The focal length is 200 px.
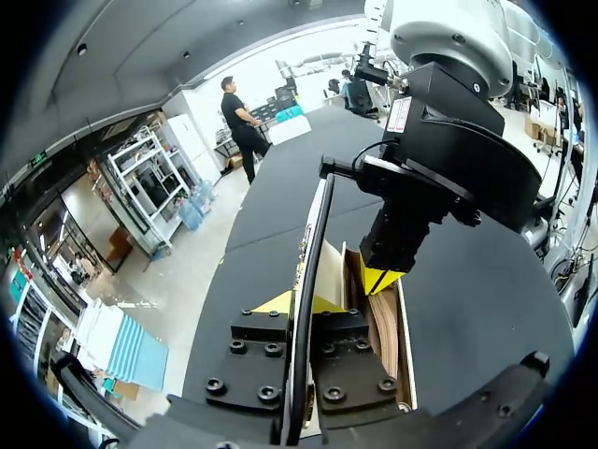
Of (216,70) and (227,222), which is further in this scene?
(216,70)

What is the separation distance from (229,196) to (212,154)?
230.1 cm

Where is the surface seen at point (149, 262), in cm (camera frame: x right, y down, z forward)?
(-278.2, 73.9, 284.9)

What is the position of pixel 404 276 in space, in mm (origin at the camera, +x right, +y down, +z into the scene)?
(173, 89, 285)

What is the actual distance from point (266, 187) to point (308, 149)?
367 millimetres

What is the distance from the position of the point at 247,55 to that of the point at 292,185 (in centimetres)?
561.6

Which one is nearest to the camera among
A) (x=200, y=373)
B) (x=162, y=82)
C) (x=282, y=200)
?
(x=200, y=373)

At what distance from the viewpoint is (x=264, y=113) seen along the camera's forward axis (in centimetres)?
475.6

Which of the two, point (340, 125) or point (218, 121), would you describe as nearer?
point (340, 125)

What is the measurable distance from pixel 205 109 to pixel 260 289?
6334mm

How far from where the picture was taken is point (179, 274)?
2148mm

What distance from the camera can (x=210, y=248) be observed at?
233.7 cm

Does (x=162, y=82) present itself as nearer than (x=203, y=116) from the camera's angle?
Yes

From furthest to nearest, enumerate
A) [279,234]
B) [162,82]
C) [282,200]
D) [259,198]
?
[162,82] → [259,198] → [282,200] → [279,234]

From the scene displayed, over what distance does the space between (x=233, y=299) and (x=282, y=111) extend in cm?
226.2

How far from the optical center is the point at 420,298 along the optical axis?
9.58 inches

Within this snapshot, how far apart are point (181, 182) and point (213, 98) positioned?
3116mm

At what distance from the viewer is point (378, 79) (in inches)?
3.74

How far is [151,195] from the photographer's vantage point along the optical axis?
9.230 ft

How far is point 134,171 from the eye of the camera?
2.60 m

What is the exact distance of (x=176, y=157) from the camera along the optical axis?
3.72 m

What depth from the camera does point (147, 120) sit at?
3241mm

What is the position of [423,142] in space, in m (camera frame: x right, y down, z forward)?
(0.063, -0.040, 0.080)
